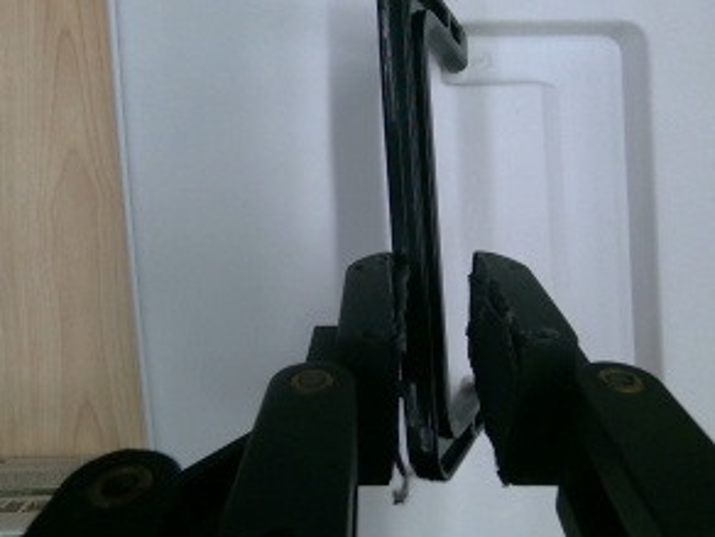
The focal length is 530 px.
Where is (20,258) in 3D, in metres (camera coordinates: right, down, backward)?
(-0.168, -0.005, -0.276)

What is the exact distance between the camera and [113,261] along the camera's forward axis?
0.279 metres

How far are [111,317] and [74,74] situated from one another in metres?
0.123

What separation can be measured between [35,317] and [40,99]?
109mm

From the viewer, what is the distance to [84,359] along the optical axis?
28.0 centimetres

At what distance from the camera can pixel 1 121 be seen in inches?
10.73

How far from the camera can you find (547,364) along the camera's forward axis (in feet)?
0.244

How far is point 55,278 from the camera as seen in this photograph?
0.910 feet

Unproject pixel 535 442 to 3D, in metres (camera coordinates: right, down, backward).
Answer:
(0.027, 0.026, -0.078)

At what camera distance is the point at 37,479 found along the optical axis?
0.255 meters

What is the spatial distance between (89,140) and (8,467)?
16.6 cm

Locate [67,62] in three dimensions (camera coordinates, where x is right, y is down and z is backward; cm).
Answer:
(-14.4, -10.2, -27.3)

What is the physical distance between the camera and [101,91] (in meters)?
0.275

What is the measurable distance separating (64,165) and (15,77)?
0.157 feet

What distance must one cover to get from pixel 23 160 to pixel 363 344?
26.6 centimetres

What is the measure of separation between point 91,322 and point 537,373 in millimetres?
260

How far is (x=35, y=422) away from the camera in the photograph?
11.01 inches

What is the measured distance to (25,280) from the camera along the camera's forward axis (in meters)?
0.277
